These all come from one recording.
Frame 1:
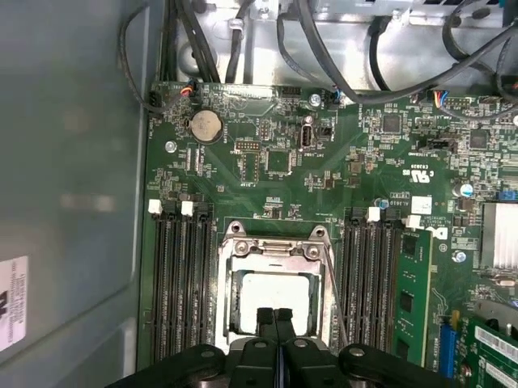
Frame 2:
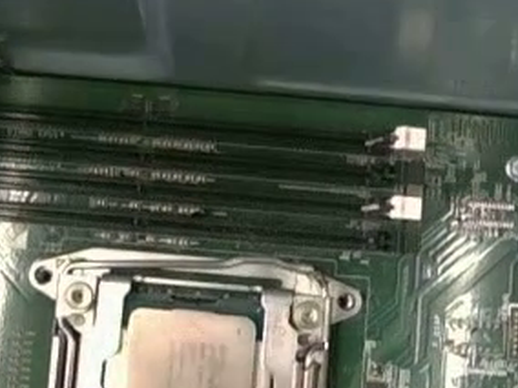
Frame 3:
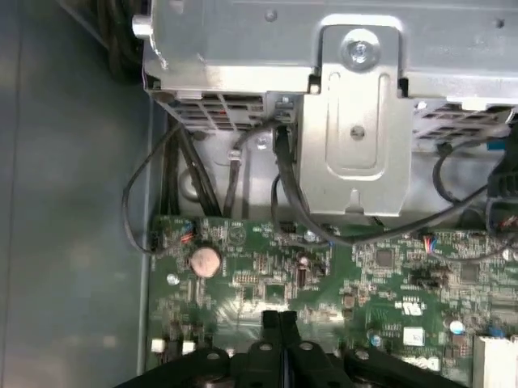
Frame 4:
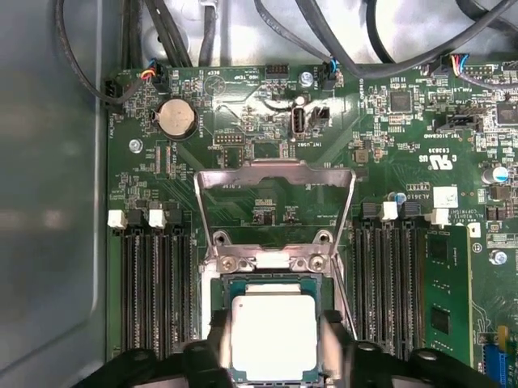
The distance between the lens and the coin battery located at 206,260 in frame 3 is 0.22 m.
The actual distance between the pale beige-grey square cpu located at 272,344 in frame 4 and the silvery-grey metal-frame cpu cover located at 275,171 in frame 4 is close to 0.09 m.
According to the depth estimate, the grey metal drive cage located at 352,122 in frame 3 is 0.14 m from the camera.
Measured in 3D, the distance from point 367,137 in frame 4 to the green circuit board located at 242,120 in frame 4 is 0.07 m.
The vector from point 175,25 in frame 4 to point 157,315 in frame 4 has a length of 0.17 m.
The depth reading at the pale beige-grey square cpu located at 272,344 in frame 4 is 0.16 m.
